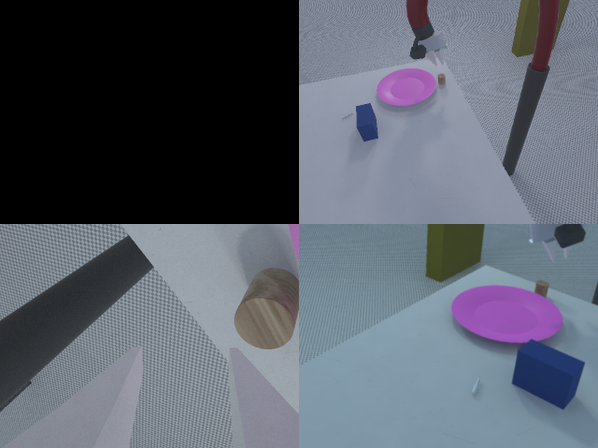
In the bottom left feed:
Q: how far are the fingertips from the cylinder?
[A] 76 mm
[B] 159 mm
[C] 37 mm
[A] 76 mm
